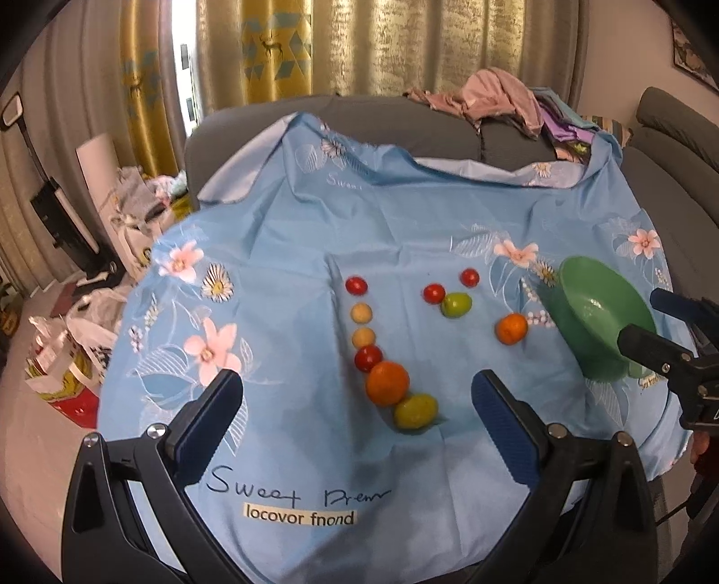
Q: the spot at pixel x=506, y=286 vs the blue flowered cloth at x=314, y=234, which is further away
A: The blue flowered cloth at x=314, y=234.
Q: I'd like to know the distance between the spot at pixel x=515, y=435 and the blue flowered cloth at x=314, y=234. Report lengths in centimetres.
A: 43.0 centimetres.
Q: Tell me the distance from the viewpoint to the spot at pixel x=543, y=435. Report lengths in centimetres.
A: 6.1 centimetres.
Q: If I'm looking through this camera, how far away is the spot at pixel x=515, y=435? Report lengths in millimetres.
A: 69 millimetres.
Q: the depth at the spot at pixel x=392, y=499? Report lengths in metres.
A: 0.182 metres.
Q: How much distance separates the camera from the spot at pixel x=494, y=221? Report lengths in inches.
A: 19.9 inches.
